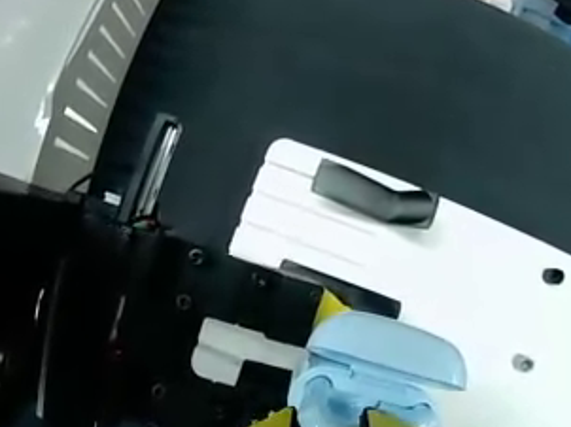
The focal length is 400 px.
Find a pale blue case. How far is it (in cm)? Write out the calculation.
Location: (352, 388)
Endpoints: (287, 400), (456, 351)
Span in pixels = √((456 - 287)² + (400 - 351)²) = 176 px
Real span ≈ 5.0 cm
Depth = focal length × real span / span in pixels = 400 × 5.0 / 176 = 11.4 cm
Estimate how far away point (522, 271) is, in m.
0.238
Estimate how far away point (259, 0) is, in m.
0.254
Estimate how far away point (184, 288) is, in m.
0.114
